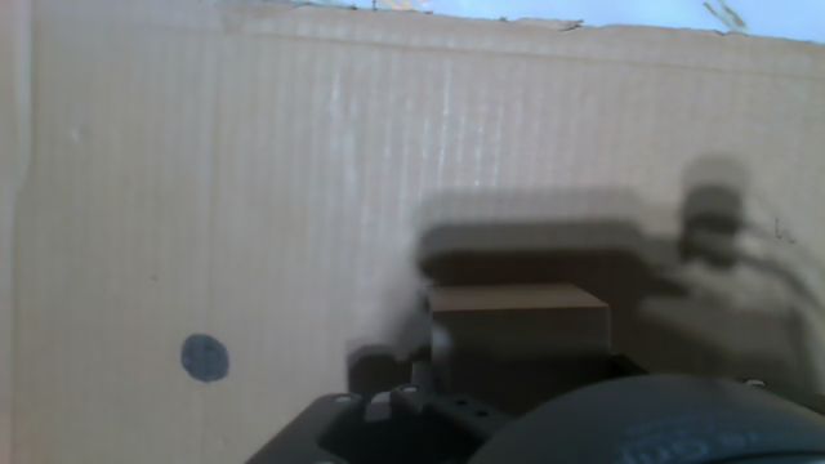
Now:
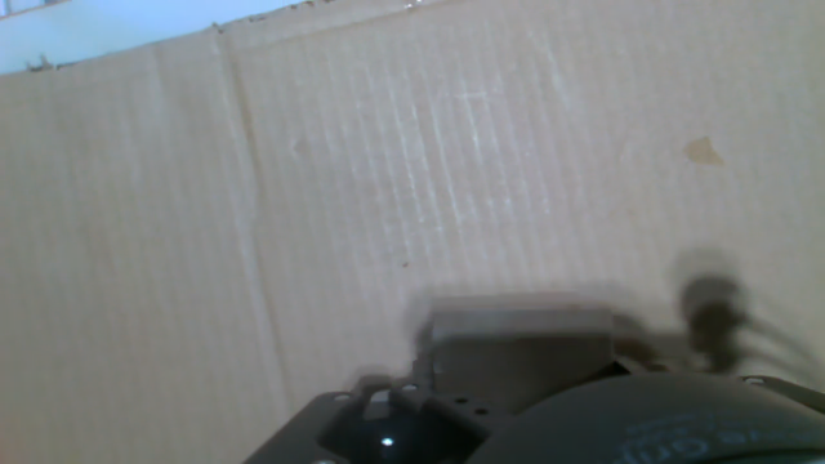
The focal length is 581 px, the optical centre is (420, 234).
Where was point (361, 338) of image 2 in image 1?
[95, 333]
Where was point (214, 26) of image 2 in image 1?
out of view
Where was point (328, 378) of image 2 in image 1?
[54, 359]
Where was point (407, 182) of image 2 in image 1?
[179, 201]
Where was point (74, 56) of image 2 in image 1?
out of view
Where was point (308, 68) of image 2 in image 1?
[111, 57]
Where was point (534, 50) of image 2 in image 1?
[338, 113]
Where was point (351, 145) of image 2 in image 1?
[133, 147]
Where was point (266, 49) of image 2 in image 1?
[73, 25]
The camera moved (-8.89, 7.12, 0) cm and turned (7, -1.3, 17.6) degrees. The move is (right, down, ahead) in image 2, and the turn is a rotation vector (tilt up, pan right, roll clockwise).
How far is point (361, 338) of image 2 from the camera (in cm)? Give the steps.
In image 1: (95, 333)
Lens distortion: small
Without the rotation = (95, 333) rotated by (-7, 1.3, -17.6) degrees = (157, 501)
Disparity in x = 157 - 361 = -204 px
Pixels from centre = 157 - 420 = -263 px
Depth = (focal length * move right - pixels from centre * move ahead) / disparity = (581 * (-8.89) - (-263) * 0) / (-204) = (-5165.09 - 0) / (-204) = -5165.09 / (-204) = 25.3 cm
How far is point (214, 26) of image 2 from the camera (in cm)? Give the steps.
In image 1: out of view, so can't triangulate
Estimated depth ≈ 25.9 cm
